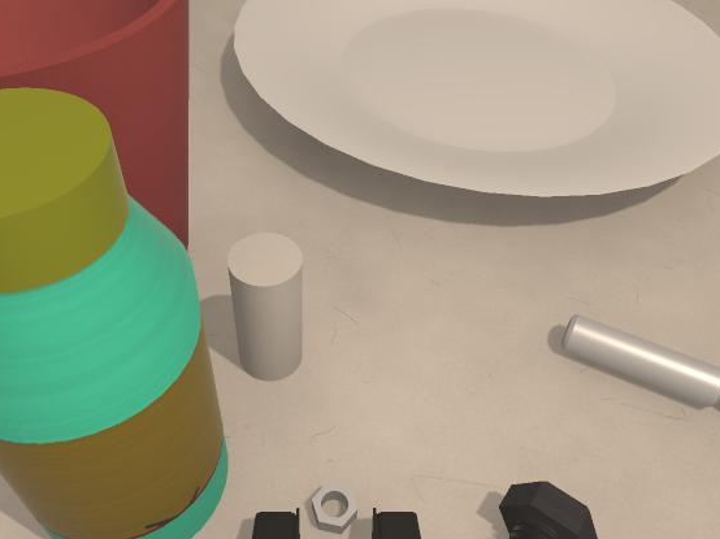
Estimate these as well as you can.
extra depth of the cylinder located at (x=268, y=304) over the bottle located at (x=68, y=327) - 64 mm
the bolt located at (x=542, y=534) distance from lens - 139 mm
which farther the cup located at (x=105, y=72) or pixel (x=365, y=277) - pixel (x=365, y=277)
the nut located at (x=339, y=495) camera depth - 153 mm
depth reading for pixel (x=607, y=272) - 215 mm
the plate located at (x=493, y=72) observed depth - 293 mm
